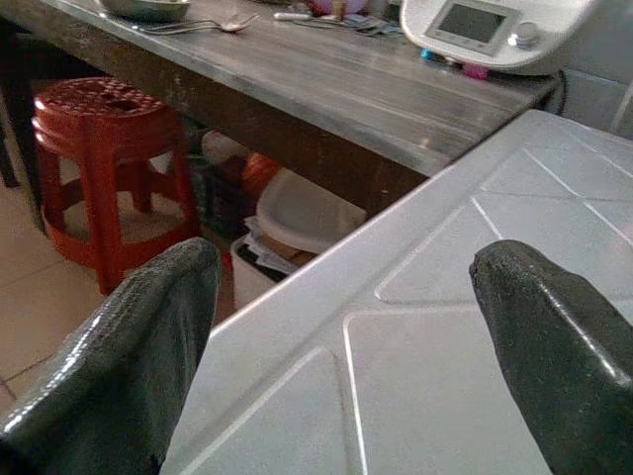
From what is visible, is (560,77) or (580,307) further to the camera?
(560,77)

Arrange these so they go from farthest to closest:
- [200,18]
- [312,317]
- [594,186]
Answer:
1. [200,18]
2. [594,186]
3. [312,317]

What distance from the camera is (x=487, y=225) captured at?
0.828ft

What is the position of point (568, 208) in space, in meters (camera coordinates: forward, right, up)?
(0.303, 0.200, 0.014)

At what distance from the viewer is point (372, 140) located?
36.5 cm

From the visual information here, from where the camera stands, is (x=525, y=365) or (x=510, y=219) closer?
(x=525, y=365)

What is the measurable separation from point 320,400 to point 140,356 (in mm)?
80

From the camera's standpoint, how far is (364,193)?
421 millimetres

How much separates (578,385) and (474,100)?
52.5 centimetres

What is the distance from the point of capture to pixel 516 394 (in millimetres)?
80

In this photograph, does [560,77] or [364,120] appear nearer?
[364,120]

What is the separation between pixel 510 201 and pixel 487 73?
1.571ft

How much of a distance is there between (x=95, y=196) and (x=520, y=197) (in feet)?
2.898

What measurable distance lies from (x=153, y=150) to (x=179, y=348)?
95.4cm

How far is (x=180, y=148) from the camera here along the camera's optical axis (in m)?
1.020

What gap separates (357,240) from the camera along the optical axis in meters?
0.207

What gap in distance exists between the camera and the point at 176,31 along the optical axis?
529 millimetres

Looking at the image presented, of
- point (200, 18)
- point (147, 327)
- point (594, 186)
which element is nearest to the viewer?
point (147, 327)

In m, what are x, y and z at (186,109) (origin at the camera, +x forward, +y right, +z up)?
(0.558, -0.174, 0.165)

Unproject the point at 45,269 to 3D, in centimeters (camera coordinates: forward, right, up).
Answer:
(107.0, -71.7, -11.8)

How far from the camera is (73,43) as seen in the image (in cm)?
67.8

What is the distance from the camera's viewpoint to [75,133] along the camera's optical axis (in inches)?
33.54

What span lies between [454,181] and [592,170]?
0.670 ft
